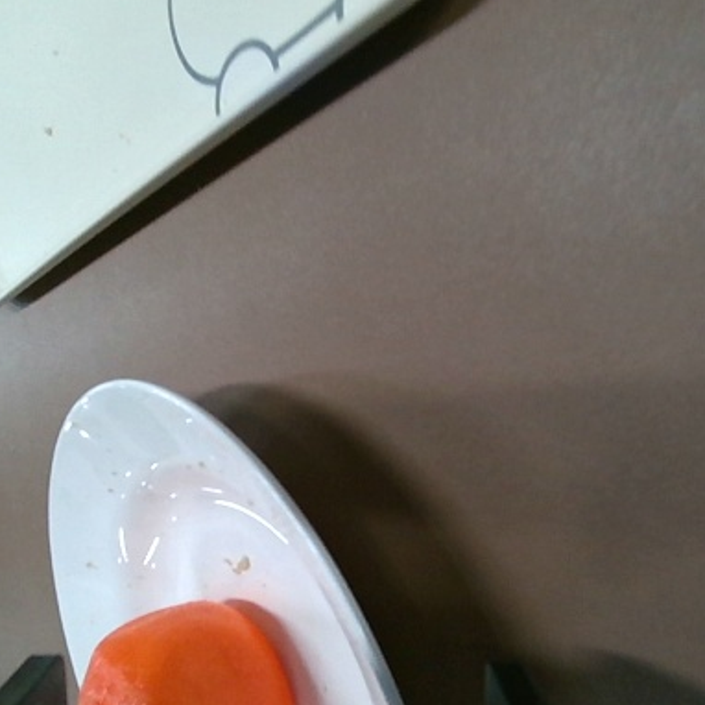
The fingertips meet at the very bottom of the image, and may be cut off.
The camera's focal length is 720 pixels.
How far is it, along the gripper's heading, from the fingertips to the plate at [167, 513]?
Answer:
Approx. 11.0 cm
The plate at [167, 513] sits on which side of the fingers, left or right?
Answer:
Left
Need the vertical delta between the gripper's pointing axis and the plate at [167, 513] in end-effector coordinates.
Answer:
Up: 1.0 cm
